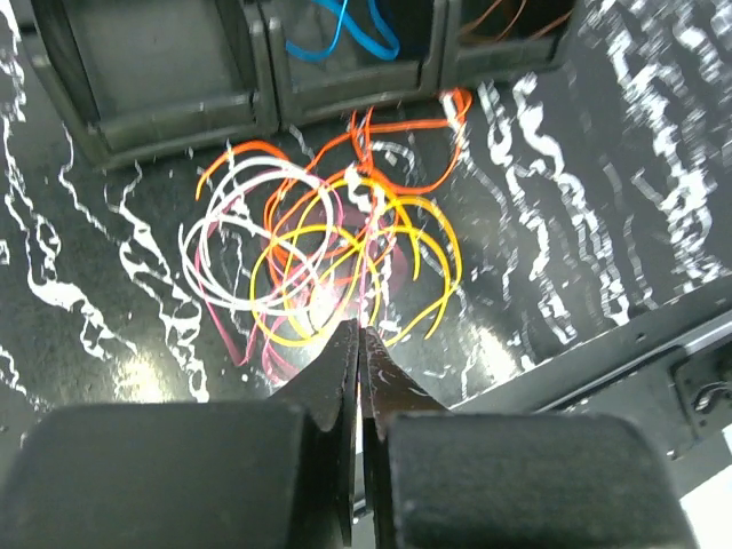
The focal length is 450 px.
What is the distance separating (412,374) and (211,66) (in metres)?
0.303

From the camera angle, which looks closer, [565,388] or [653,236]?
[565,388]

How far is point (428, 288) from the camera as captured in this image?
34.8 centimetres

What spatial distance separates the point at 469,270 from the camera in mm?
358

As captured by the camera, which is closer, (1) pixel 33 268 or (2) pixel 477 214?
(1) pixel 33 268

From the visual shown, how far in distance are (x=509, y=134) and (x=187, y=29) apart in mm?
264

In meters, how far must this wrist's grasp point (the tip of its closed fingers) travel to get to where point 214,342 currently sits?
0.187

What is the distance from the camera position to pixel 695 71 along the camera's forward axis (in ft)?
1.455

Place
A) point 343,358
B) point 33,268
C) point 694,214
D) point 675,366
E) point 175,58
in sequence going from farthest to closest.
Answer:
1. point 694,214
2. point 675,366
3. point 175,58
4. point 33,268
5. point 343,358

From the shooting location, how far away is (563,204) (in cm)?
38.8

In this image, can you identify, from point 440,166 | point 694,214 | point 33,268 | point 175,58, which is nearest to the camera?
point 33,268

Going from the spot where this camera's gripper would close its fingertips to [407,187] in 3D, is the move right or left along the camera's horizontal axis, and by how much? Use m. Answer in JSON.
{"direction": "right", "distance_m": 0.033}

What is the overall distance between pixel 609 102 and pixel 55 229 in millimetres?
463

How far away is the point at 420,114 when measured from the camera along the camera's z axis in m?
0.358

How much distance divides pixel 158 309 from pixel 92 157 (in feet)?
0.333

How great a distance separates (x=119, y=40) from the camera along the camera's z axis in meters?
0.301

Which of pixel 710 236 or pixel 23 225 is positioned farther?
pixel 710 236

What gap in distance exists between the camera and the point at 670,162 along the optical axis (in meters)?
0.425

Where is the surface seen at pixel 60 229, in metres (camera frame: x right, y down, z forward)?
(-0.199, -0.032, 0.285)

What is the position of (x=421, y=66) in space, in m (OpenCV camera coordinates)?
(0.038, -0.149, 0.311)

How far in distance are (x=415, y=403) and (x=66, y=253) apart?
11.36 inches

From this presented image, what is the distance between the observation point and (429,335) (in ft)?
1.131

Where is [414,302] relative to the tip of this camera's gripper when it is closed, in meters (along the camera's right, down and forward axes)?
(0.038, -0.001, 0.195)

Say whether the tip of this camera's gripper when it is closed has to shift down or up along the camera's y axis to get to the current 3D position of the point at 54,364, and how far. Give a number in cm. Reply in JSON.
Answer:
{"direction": "down", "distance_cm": 3.5}

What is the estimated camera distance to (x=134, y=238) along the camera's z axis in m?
0.296

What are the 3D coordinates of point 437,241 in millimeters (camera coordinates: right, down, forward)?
(55, -29, 353)

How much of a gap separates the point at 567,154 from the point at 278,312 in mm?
286
